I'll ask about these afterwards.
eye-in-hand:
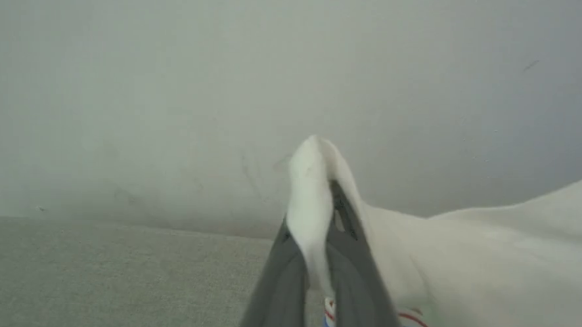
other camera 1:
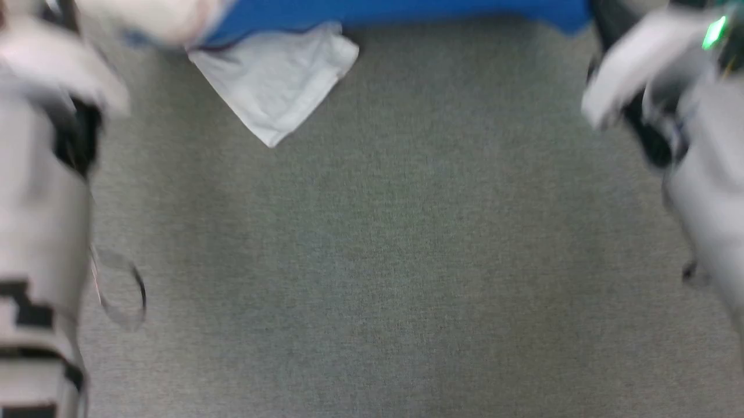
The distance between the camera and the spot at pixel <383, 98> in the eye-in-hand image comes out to 0.279 metres.
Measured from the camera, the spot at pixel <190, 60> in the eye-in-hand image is 0.302 metres away.
